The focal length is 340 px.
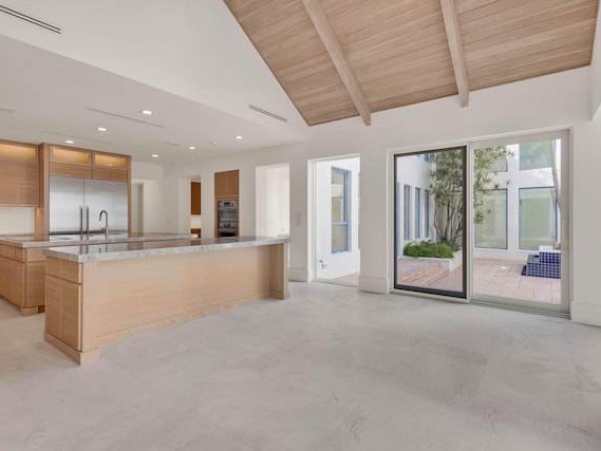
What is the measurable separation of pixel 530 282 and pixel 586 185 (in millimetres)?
1352

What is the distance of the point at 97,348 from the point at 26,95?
2.94m

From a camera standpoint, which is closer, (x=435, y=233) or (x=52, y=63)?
(x=52, y=63)

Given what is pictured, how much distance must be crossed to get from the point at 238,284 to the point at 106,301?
1655 millimetres

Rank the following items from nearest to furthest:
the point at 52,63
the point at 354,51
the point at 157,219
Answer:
the point at 52,63
the point at 354,51
the point at 157,219

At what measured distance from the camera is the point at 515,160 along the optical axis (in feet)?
14.1

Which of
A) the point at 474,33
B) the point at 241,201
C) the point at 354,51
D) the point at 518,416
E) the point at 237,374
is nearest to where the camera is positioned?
the point at 518,416

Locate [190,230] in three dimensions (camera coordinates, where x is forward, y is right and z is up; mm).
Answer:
(8660, -2761, -133)

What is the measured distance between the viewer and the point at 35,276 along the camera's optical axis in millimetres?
4174

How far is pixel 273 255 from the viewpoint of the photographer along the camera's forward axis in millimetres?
4940

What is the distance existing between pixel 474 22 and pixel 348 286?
4.00m

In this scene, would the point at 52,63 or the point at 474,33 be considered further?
the point at 474,33

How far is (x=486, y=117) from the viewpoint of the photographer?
4.28m

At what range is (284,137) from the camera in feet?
19.1

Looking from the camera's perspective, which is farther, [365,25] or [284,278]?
[284,278]

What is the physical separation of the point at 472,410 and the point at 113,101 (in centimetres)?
455

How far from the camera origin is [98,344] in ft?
9.98

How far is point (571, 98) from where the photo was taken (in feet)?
12.2

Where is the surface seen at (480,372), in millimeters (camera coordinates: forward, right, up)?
(2533, 1365, -1113)

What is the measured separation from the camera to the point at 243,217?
7071 mm

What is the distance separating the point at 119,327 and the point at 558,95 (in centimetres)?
528

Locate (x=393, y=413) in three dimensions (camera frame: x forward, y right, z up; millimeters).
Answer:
(2023, 561, -1129)

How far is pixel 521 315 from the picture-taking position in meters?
3.98
